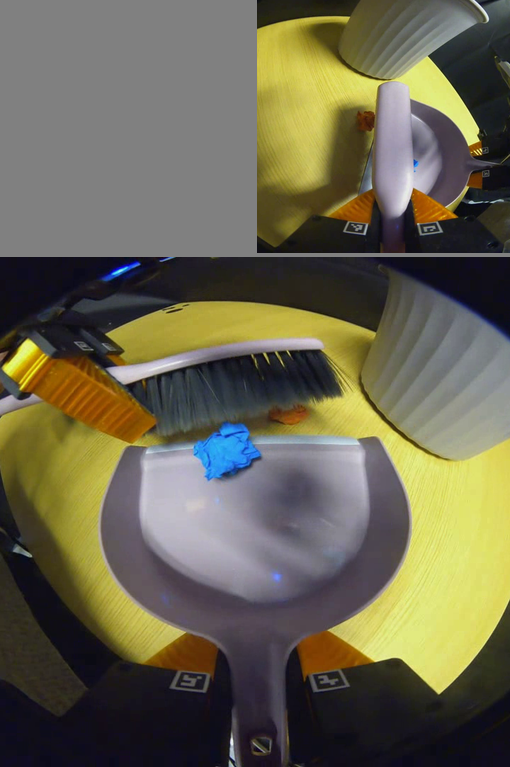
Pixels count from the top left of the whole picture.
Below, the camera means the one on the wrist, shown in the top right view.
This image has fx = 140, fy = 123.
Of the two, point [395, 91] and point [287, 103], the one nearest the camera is point [395, 91].
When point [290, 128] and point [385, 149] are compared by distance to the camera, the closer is point [385, 149].
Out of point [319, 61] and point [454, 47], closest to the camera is point [319, 61].
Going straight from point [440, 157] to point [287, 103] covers 0.286 m.
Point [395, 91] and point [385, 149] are 0.068 m apart.
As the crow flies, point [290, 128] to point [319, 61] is 0.163 m.
